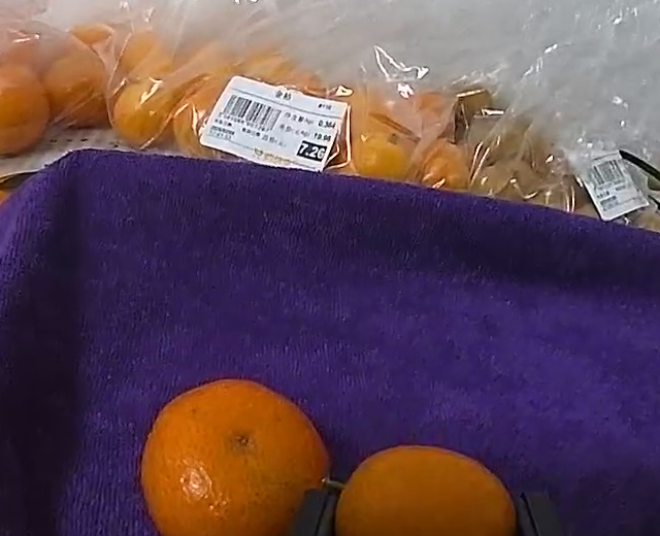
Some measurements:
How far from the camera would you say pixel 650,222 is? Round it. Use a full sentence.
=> From the lens, pixel 650,222 is about 28 cm away.
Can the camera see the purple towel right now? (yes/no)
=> Yes
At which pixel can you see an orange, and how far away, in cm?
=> 426,527, 10 cm
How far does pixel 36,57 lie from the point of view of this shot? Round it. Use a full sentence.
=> The distance from the camera to pixel 36,57 is 27 cm.
